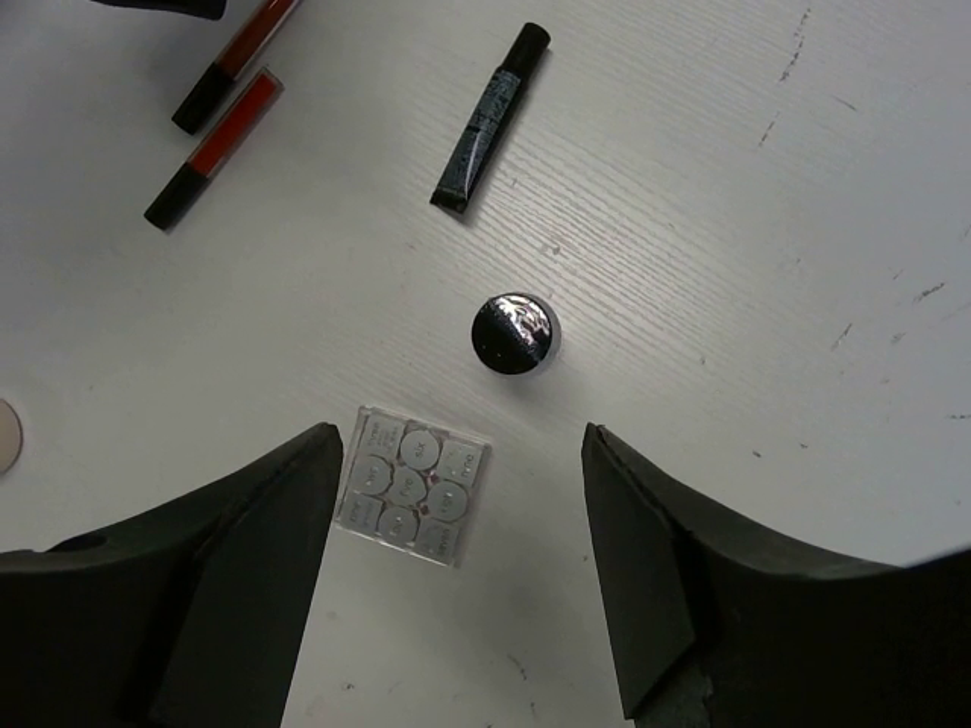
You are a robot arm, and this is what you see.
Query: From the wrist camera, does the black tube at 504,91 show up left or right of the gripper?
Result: right
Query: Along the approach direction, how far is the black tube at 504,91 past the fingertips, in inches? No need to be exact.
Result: 8
